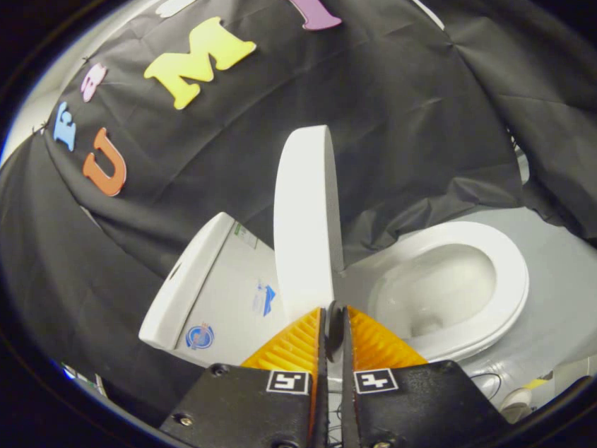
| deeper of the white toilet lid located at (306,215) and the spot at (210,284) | The spot at (210,284). |
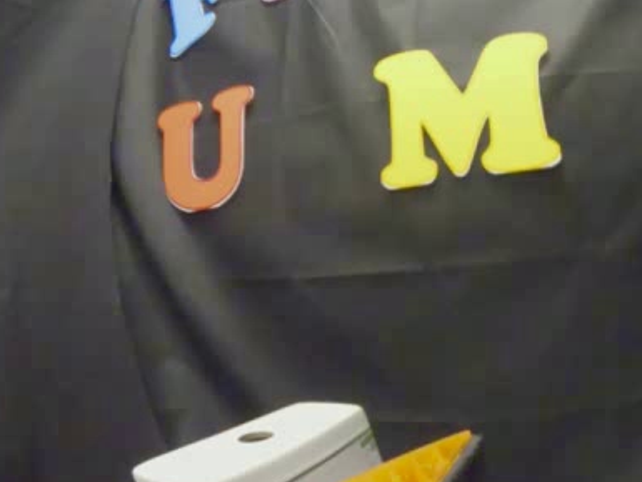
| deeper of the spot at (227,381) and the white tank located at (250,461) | The spot at (227,381). |
